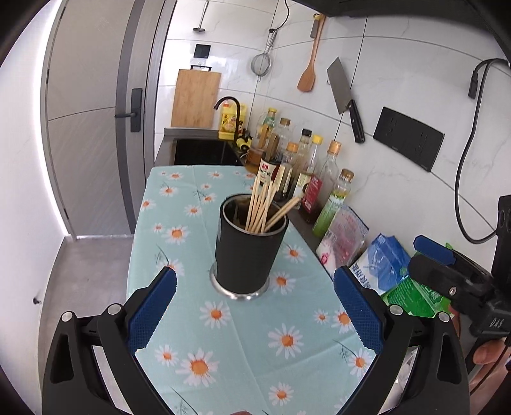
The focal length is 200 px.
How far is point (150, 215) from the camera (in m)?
0.482
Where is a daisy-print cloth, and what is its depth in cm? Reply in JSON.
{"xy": [284, 352], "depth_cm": 27.5}
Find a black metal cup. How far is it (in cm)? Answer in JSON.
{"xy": [245, 255], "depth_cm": 28.6}
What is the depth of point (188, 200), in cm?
57.5
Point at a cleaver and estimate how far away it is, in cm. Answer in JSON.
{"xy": [341, 90], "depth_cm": 46.1}
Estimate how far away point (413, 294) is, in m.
0.275
